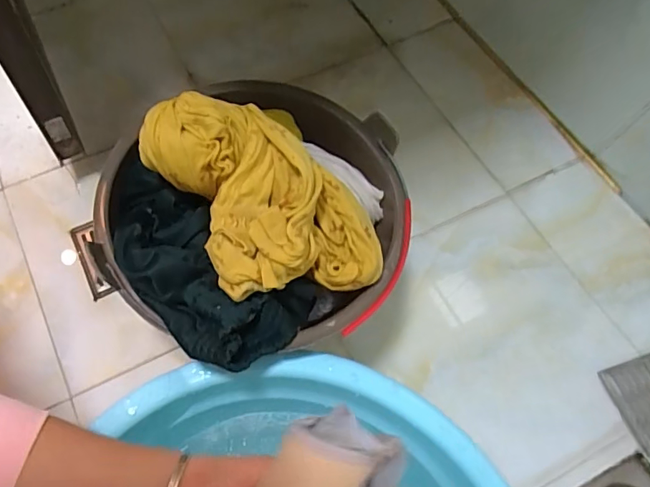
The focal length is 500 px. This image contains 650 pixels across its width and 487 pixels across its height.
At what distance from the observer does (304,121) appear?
50.6 centimetres

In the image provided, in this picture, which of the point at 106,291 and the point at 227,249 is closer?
the point at 227,249

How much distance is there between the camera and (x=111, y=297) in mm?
560

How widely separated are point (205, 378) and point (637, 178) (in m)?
0.57

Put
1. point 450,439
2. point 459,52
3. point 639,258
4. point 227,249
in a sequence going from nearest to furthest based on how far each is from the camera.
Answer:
1. point 227,249
2. point 450,439
3. point 639,258
4. point 459,52

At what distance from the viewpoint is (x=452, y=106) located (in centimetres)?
70.4

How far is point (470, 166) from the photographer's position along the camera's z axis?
0.69 meters

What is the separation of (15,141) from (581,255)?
0.73 meters

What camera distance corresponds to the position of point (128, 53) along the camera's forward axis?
0.72m

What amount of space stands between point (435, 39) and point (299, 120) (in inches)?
13.48

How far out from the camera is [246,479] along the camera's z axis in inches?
11.40

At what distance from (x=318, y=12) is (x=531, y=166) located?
0.38m

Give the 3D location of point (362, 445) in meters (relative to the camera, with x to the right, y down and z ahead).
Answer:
(0.018, 0.102, 0.255)

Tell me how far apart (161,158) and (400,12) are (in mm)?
522

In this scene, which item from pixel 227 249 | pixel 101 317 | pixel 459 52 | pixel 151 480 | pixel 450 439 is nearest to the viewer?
pixel 151 480

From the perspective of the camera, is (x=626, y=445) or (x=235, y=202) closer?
(x=235, y=202)

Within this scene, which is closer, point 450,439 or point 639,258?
point 450,439

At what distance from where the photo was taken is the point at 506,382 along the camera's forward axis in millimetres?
581

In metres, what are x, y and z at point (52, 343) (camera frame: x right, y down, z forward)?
(-0.308, 0.113, 0.522)

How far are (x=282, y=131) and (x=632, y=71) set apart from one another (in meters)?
0.44

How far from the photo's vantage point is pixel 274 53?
75.0 cm

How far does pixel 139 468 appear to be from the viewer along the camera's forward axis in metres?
0.28

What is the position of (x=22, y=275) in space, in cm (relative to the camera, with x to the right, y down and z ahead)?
(-36.4, 3.8, 55.2)
